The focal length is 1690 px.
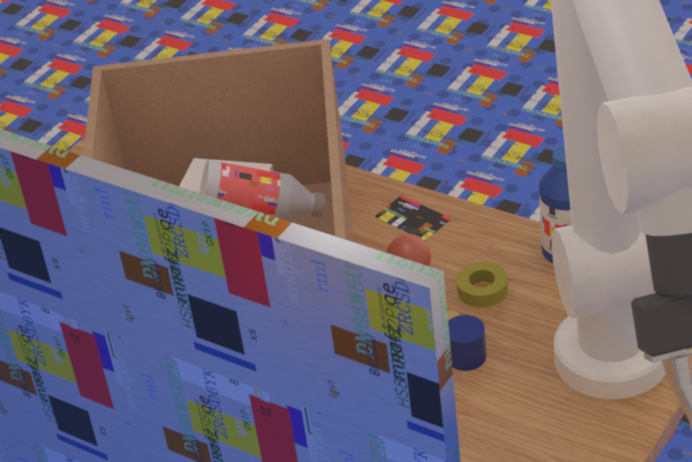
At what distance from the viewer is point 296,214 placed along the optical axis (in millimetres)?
2079

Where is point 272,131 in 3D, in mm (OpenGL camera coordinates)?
(-96, 130, -2202)

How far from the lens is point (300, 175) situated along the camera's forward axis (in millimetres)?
2250

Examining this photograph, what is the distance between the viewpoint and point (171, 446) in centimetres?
154.1

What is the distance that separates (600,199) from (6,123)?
2295 millimetres

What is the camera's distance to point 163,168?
2.23 m

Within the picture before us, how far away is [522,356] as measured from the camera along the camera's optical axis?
6.465 ft

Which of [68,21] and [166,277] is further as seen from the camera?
[68,21]

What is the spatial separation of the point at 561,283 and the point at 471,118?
1801 millimetres

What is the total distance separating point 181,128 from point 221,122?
0.175 feet

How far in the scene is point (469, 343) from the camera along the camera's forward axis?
193.6 cm

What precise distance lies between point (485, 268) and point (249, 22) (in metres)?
2.09

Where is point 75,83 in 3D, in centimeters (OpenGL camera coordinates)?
(-62.6, 34.1, -391.8)

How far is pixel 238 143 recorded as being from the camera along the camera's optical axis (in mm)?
2212

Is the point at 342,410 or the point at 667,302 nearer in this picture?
the point at 342,410

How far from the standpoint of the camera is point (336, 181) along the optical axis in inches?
74.93

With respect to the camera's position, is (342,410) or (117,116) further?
(117,116)

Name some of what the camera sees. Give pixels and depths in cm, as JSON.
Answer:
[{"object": "card", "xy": [412, 217], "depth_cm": 218.7}]
